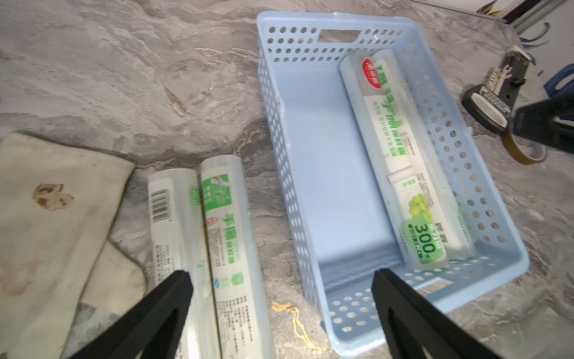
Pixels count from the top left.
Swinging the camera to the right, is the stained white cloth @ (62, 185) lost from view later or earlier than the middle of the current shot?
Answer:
earlier
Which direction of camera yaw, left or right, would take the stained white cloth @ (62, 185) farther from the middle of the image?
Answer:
right
